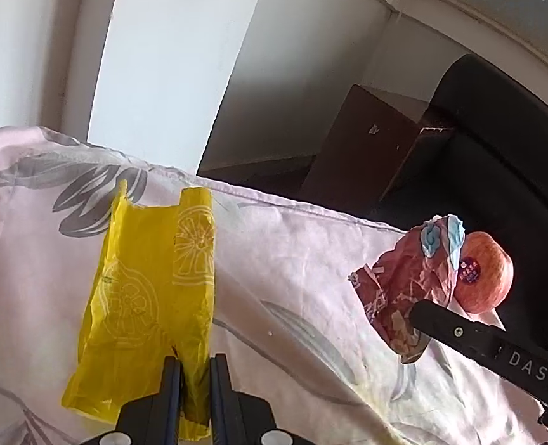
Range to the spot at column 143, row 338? Somewhere near 12.0 cm.
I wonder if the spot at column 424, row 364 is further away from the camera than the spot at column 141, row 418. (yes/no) yes
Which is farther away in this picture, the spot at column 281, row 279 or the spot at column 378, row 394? The spot at column 281, row 279 is the farther one.
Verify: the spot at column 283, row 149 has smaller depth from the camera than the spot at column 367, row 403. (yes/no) no
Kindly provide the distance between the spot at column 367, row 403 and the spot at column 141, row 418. Looks like 17.7 cm.
